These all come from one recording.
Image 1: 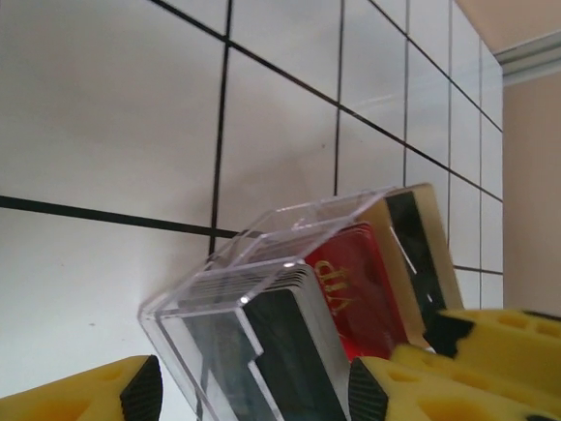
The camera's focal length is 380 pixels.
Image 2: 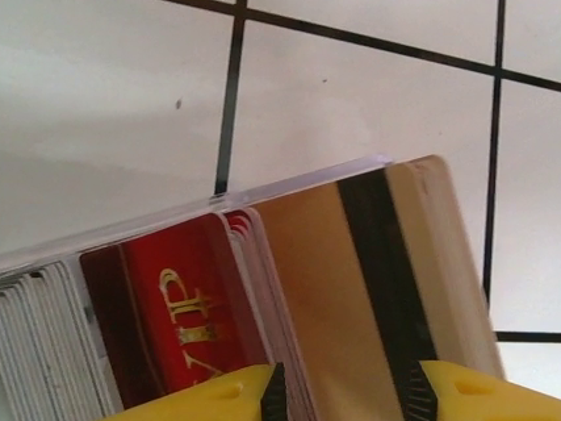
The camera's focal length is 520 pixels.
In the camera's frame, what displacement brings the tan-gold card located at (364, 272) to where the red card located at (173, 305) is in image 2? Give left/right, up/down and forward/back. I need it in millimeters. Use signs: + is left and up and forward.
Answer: 37, -6, -2
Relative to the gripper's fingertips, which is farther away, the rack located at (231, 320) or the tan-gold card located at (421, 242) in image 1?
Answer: tan-gold card
